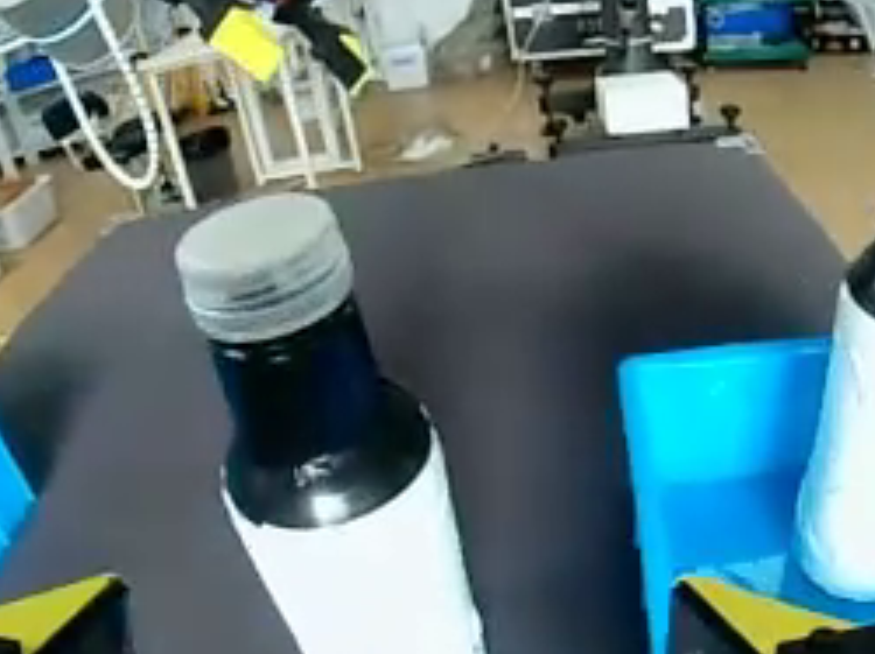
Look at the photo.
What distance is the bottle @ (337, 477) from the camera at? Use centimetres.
18.4 centimetres
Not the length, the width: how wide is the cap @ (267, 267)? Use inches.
1.5 inches
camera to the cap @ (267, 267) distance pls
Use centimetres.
15.9 centimetres
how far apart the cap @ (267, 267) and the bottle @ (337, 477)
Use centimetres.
5.8 centimetres
